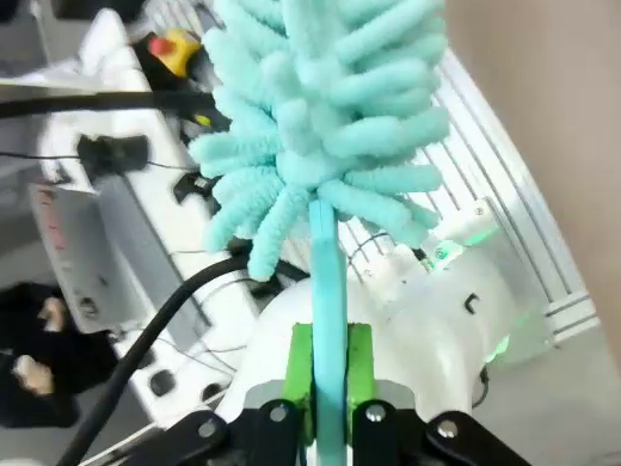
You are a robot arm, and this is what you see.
(1) Find out if the duster at pixel (x=319, y=86) is farther than 9 inches from the camera
Reply YES or NO.
Solution: NO
(2) How distant is the duster at pixel (x=319, y=86) from the surface at (x=201, y=446), in inches?
Solution: They're about 3.6 inches apart.
(3) Need depth of the surface at (x=266, y=451) from the camera. (Unit: inches)
Solution: Looks like 3.4 inches.
(4) closer one? the surface at (x=317, y=12) / the surface at (x=397, y=290)
Solution: The surface at (x=317, y=12), it seems.
(5) how much deeper in the frame is the surface at (x=614, y=392) than the surface at (x=134, y=195)
(Unit: inches)
Solution: by 8.2 inches
(6) Based on this photo, what's the distance between the surface at (x=134, y=195) and the surface at (x=572, y=327), in inches?
Solution: Just about 33.6 inches.
